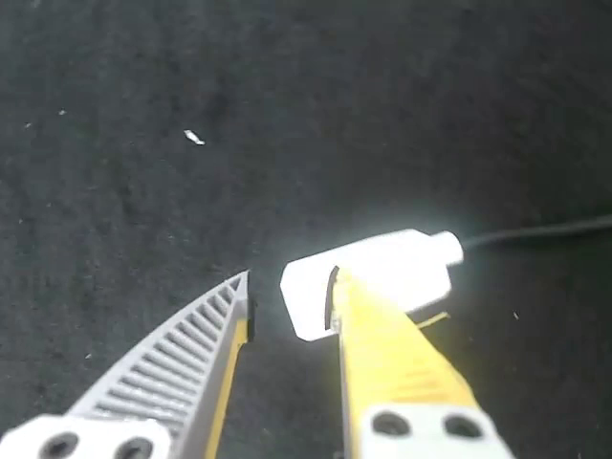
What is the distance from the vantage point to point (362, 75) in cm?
14.0

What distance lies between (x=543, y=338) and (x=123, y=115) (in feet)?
0.526

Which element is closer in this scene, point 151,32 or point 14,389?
point 151,32

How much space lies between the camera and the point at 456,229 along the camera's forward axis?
0.142 m

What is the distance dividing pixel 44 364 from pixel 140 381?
0.119 metres

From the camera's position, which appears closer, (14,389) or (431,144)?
(431,144)

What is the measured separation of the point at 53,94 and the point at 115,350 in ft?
0.316

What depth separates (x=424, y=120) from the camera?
137 mm

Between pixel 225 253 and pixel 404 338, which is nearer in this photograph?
pixel 404 338

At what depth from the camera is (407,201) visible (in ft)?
0.462

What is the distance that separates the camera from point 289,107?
0.464ft

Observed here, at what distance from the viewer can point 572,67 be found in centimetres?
13.0

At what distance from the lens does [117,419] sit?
75 millimetres

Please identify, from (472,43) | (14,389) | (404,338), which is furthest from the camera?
(14,389)

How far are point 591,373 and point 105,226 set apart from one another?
0.175 meters

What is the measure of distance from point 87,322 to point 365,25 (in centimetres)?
14.5

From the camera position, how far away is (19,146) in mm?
159

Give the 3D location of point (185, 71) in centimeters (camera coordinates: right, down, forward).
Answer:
(-3.6, -5.0, 14.5)

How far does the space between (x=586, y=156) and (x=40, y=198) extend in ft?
0.610

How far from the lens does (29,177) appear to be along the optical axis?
160 mm

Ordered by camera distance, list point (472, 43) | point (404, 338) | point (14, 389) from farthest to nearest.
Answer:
point (14, 389) > point (472, 43) > point (404, 338)

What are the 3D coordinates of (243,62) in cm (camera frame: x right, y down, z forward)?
(-1.7, -5.2, 14.2)

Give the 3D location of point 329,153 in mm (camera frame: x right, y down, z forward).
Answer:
(11, -23, 142)
